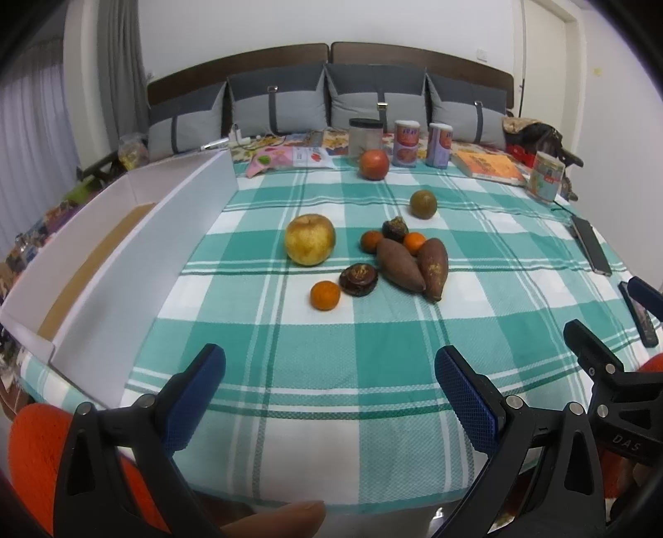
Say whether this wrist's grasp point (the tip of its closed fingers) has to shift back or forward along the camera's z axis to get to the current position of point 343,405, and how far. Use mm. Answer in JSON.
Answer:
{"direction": "forward", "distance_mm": 63}

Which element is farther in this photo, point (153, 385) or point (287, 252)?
point (287, 252)

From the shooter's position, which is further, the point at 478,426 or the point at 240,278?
the point at 240,278

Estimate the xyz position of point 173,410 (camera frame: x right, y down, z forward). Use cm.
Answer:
(-4.8, 4.3, 6.0)

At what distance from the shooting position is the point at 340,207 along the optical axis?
1.413 feet

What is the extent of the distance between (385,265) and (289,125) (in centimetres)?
123.8

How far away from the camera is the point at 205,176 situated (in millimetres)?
372

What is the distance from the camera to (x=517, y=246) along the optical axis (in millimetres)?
345

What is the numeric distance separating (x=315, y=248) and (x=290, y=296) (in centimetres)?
6.3

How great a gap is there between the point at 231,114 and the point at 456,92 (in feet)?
4.391

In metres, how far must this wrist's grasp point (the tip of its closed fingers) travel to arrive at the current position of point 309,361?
0.108

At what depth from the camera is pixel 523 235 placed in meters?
0.366

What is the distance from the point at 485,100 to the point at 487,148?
32.7 cm

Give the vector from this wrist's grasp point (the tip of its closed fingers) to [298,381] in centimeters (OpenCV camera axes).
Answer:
(-2.6, 6.0, 8.0)

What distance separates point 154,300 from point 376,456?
29.3 cm

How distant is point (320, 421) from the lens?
18.3cm

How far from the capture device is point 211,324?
0.258 metres

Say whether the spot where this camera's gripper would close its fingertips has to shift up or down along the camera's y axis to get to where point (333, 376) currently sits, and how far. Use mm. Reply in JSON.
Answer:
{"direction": "down", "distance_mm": 57}

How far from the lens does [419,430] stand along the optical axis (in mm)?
170

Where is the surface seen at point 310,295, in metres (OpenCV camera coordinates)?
(-0.018, 0.023, 0.266)

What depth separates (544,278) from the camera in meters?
0.286

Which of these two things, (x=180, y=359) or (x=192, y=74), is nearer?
(x=180, y=359)

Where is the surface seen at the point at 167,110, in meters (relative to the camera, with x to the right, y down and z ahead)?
(-0.999, -1.018, 1.116)

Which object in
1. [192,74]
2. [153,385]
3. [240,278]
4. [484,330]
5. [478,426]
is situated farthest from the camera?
[192,74]

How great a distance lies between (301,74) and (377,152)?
105.1 centimetres

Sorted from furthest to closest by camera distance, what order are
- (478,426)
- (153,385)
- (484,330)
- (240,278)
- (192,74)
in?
(192,74) → (240,278) → (484,330) → (153,385) → (478,426)

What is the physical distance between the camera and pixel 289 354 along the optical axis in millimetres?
231
